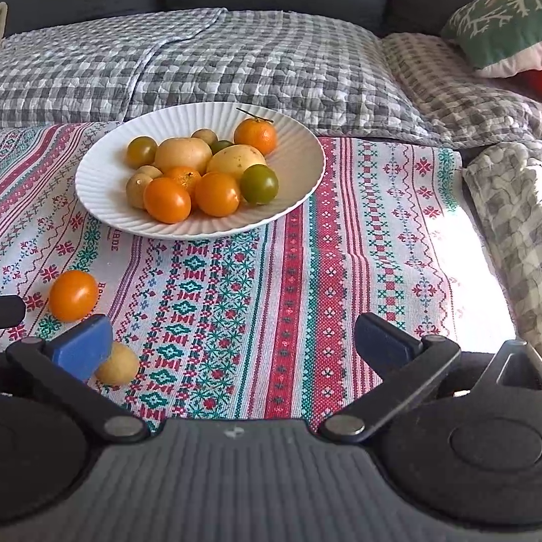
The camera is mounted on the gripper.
Operator: Which would be the incorrect pick if the instruction was 'take the one on the left in this view', the orange tomato at x=167, y=202 or the green tomato at x=260, y=181?
(a) the orange tomato
(b) the green tomato
Robot: b
Operator: In standard image coordinates, where y grows downward, which of the green tomato at x=260, y=181 or the small pale yellow-green fruit at x=120, y=367 has the larger y value?
(a) the green tomato
(b) the small pale yellow-green fruit
Robot: b
Operator: With the gripper at the image centre, which of its sides is more likely to bump the orange tomato at x=167, y=202, right or left?
(a) right
(b) left
Robot: b
Operator: If your gaze crosses the photo side to side and lands on the small pale yellow-green fruit at x=120, y=367 later than the green tomato at x=260, y=181, which edge is it heading toward, left or right?
(a) right
(b) left
Robot: b
Operator: If you crop this photo from the bottom edge upward, is the orange tomato at x=167, y=202 the last of the two to be cut away, compared with the small pale yellow-green fruit at x=120, y=367?
(a) yes
(b) no
Robot: a
